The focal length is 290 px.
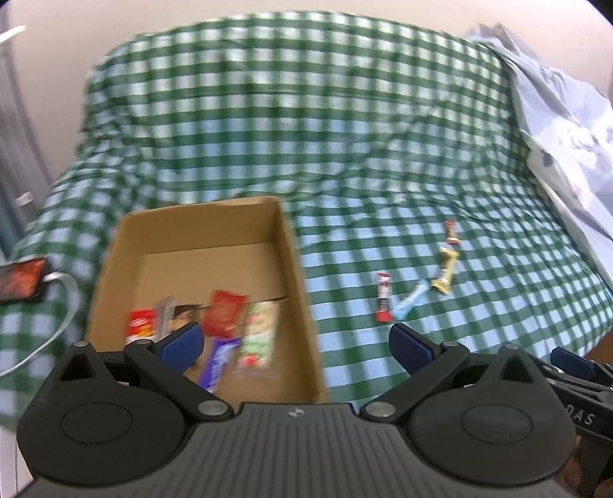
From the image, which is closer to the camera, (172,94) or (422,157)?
(172,94)

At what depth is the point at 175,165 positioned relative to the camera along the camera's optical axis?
621 millimetres

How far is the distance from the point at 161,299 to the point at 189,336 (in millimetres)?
332

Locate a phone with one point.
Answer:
(21, 282)

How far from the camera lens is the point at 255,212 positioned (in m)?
0.471

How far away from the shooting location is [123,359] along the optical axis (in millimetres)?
83

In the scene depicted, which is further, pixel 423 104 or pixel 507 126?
pixel 507 126

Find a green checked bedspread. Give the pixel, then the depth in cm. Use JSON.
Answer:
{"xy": [307, 115], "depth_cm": 61.0}

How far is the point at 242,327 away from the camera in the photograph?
0.408m

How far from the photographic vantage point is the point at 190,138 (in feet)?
1.965

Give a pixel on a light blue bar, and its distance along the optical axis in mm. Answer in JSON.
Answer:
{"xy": [410, 301], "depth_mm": 472}

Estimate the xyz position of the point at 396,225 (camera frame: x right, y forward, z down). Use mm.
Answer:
(218, 604, -69)

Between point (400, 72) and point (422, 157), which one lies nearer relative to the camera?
point (400, 72)

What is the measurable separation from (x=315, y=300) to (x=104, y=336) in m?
0.338

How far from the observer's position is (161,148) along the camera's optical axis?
1.935 ft

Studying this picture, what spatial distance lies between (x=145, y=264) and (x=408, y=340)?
490 millimetres

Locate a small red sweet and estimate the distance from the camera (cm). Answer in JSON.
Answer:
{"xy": [452, 232], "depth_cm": 58.8}

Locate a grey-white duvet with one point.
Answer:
[567, 126]

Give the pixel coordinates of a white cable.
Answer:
(73,300)

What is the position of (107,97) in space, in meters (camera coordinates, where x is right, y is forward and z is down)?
(-0.460, 0.492, -0.382)

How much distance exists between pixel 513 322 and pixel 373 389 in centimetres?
32.1

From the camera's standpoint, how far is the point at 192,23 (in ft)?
1.514

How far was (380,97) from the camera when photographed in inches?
23.91
